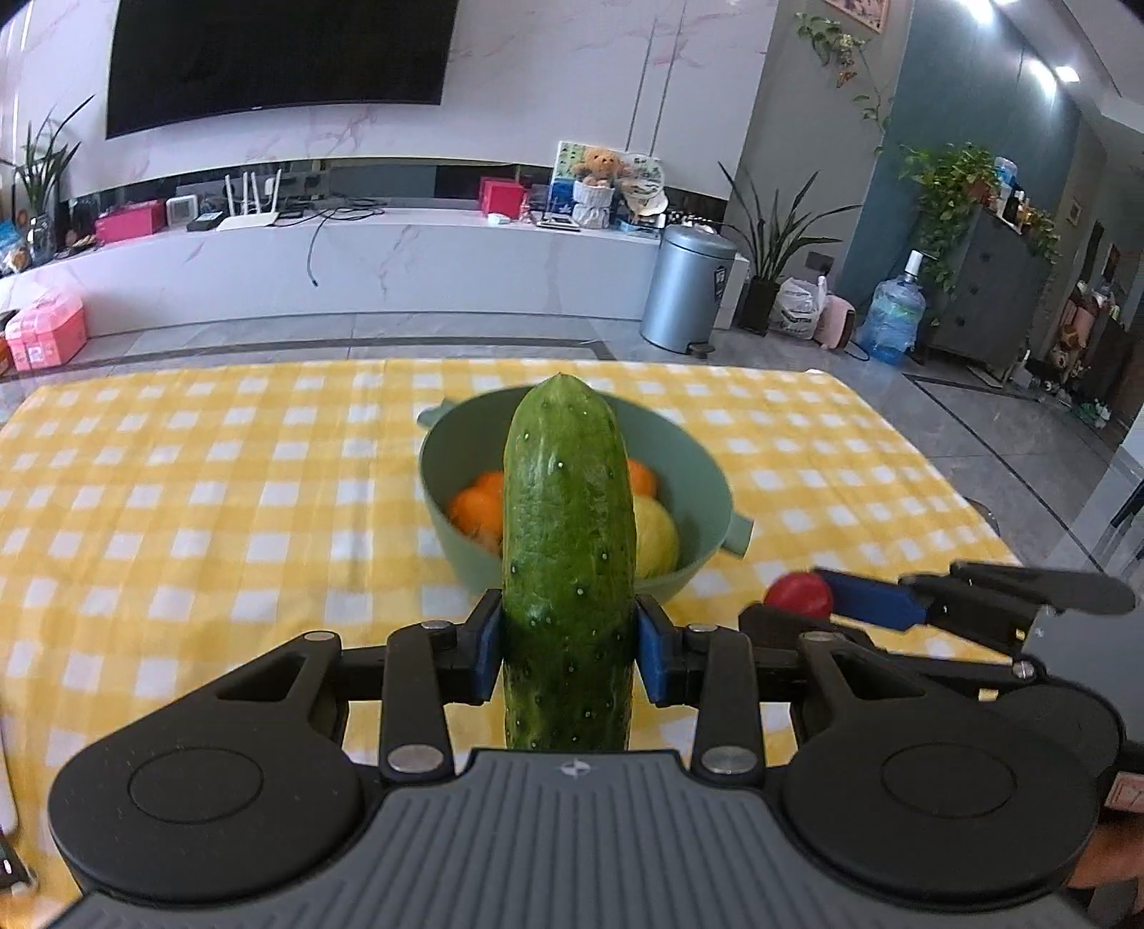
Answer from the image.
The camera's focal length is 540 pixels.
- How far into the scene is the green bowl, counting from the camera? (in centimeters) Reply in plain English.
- The camera's distance to the green bowl comes out to 35.2 centimeters.
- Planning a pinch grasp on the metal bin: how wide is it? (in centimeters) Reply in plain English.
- The estimated width of the metal bin is 24.1 centimeters.
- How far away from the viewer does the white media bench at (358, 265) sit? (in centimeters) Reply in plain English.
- Along the camera's viewing axis, the white media bench is 145.8 centimeters out.
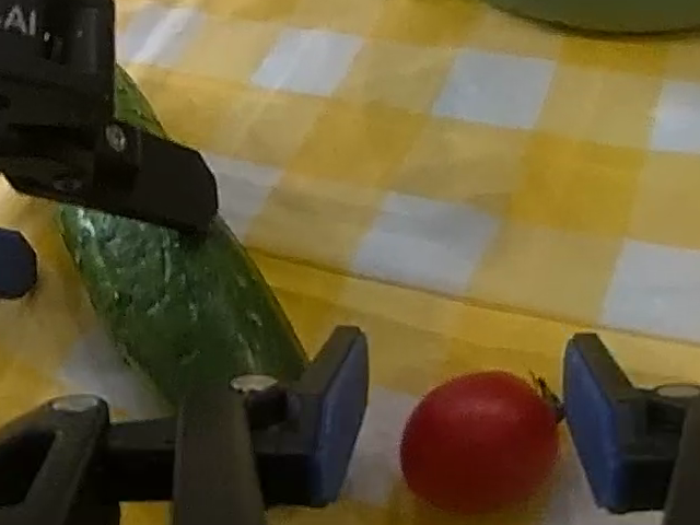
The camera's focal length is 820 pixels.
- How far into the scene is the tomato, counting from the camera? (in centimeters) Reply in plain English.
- The camera's distance to the tomato comes out to 12.8 centimeters.
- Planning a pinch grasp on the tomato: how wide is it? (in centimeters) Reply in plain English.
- The estimated width of the tomato is 2.7 centimeters.
